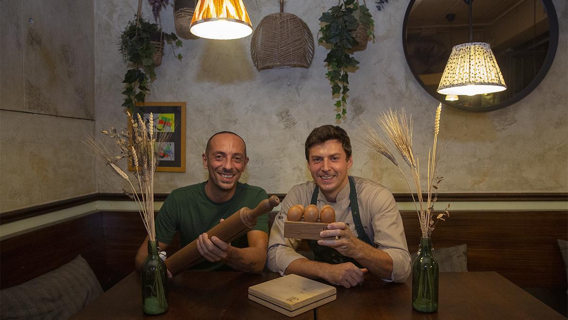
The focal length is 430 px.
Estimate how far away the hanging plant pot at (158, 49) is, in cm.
325.4
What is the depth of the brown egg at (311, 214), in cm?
175.5
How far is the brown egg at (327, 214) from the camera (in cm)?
173.1
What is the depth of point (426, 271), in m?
1.605
